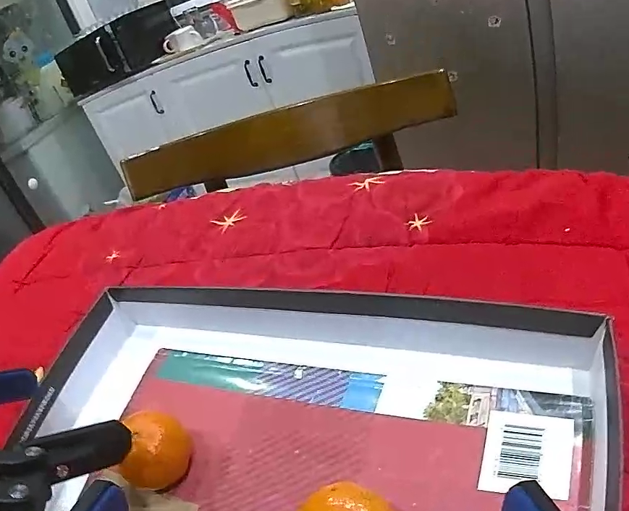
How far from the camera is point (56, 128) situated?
1846 millimetres

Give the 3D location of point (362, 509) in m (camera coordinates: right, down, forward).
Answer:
(0.017, 0.088, 0.138)

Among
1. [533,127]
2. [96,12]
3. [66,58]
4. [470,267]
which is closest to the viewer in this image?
[470,267]

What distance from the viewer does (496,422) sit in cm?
17.8

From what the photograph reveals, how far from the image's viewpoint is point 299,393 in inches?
8.73

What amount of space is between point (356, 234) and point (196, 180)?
41.8 cm

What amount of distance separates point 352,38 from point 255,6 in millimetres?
383

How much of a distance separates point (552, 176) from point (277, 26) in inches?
53.41

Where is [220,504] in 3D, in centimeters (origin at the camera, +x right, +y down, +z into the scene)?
(-4.6, 11.6, 18.5)

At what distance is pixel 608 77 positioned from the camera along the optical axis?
82.6 cm

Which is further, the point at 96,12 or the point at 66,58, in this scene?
the point at 96,12

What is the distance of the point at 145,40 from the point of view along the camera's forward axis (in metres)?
1.637

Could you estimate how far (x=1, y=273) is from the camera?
20.26 inches

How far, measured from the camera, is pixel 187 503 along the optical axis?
189mm

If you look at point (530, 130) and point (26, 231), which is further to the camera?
point (26, 231)

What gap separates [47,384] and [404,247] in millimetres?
258

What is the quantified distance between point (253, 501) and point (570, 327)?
16.9 centimetres

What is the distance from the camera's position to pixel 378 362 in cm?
22.3

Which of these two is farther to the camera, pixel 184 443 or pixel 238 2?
pixel 238 2

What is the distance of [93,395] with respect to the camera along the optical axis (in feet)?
0.886

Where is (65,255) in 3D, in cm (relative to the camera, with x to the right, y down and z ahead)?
(-29.7, -1.4, 47.9)

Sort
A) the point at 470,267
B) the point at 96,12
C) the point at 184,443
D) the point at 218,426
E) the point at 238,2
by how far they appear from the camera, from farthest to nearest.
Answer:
the point at 96,12 → the point at 238,2 → the point at 470,267 → the point at 218,426 → the point at 184,443

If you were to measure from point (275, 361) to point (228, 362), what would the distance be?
0.030m
